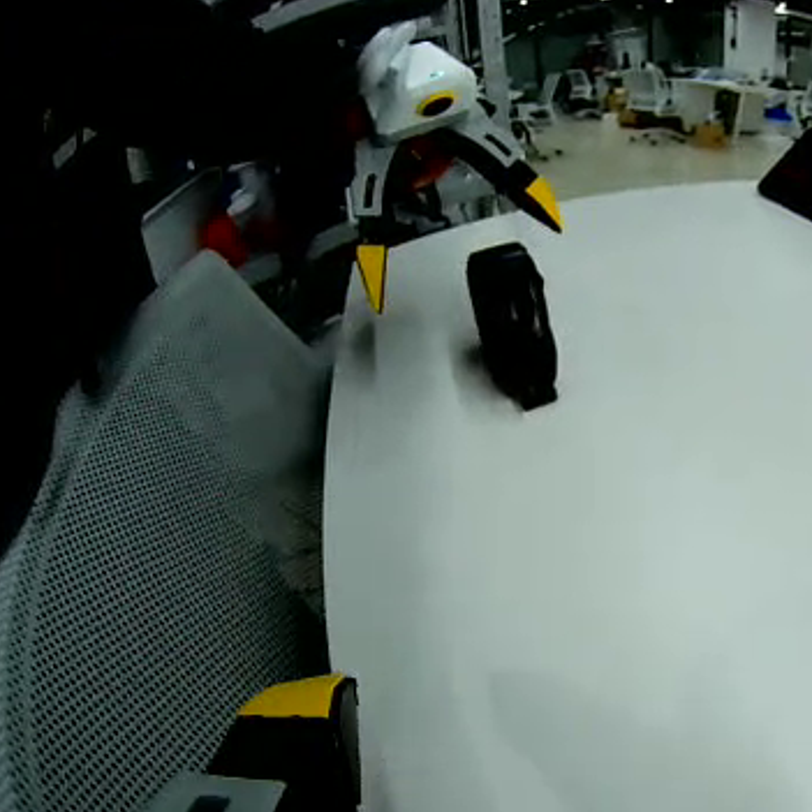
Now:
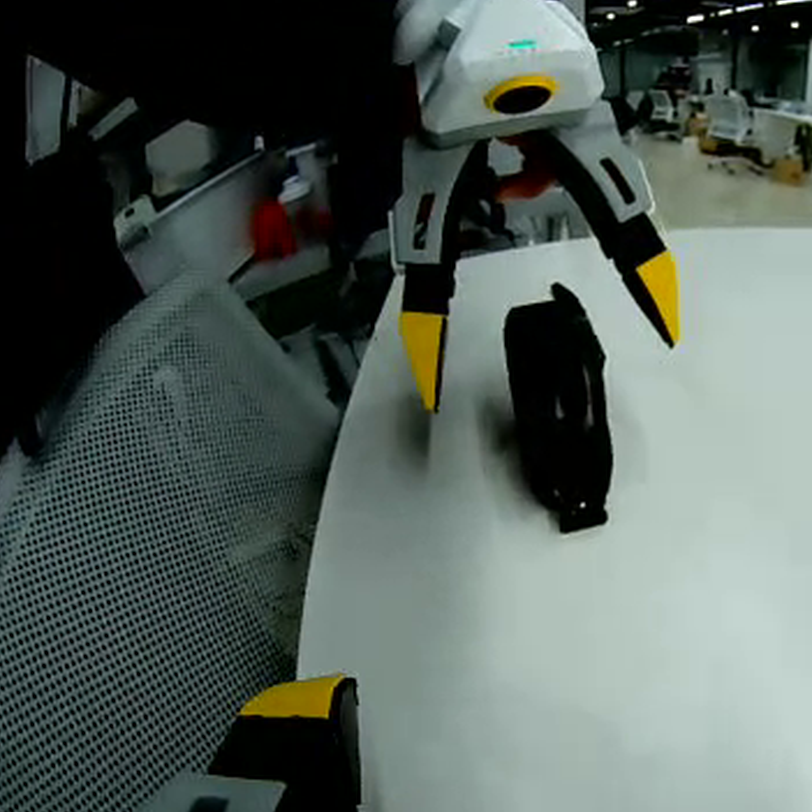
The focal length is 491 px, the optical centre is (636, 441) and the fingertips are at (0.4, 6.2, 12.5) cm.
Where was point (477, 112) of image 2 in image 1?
[411, 118]
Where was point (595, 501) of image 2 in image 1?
[546, 383]
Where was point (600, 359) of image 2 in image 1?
[540, 281]
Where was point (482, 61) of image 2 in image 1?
[415, 87]
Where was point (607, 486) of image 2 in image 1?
[554, 373]
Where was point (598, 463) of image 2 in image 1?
[547, 356]
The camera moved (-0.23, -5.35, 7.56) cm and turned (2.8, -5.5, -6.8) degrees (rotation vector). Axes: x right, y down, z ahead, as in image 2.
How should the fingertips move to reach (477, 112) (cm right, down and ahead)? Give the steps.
Same point in image 1: (411, 118)
Lens distortion: too large to triangulate
Depth ≈ 15.1 cm
Right of the camera ≈ -6.1 cm
Down from the camera ≈ -12.7 cm
Offset = (right, down, depth) - fingertips = (-6.1, -12.7, 15.1) - (0.4, 6.2, 12.5) = (-6.5, -18.9, 2.6) cm
Would the fingertips close on that exact spot? no
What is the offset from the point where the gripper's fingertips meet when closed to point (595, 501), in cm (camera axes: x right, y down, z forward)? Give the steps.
Same point in image 1: (546, 383)
Lens distortion: small
With the camera's turn undone = (546, 383) rotated by (-2.8, 5.5, 6.8) degrees = (600, 400)
Parallax in y = 400 - 501 = -101 px
Pixels from centre = 400 - 441 = -41 px
Depth = (focal length × move down - pixels from centre × move ahead) / parallax = (491 × (-5.35) - (-41) × 7.56) / (-101) = (-2626.85 - (-309.96)) / (-101) = -2316.89 / (-101) = 22.9 cm
Right of the camera = (x - centre x) × depth / focal length = (595 - 636) × 22.9 / 491 = -1.9 cm
Down from the camera = (y - centre y) × depth / focal length = (501 - 441) × 22.9 / 491 = 2.8 cm
Offset = (right, down, depth) - fingertips = (-1.9, 2.8, 22.9) - (0.4, 6.2, 12.5) = (-2.3, -3.4, 10.4) cm
Would the fingertips close on that exact spot? no
